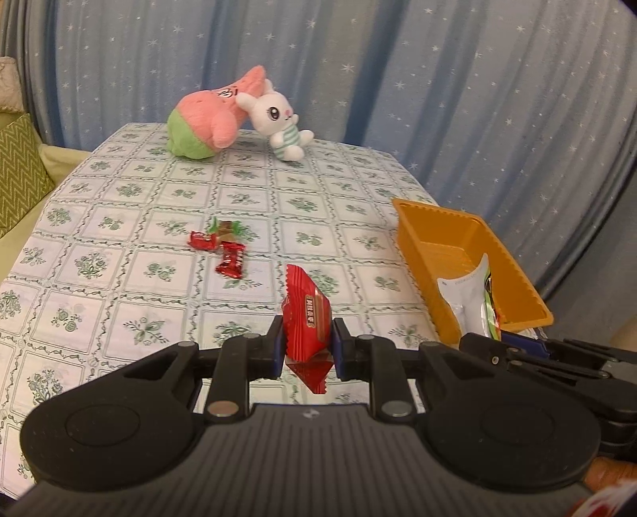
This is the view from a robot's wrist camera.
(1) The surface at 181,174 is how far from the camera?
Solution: That's 49.0 centimeters.
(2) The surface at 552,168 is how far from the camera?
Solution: That's 84.4 centimeters.
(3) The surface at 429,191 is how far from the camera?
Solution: That's 96.2 centimeters.
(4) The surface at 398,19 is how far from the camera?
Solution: That's 63.7 centimeters.
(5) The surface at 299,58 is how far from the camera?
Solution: That's 73.5 centimeters.
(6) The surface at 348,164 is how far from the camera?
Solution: That's 69.4 centimeters.
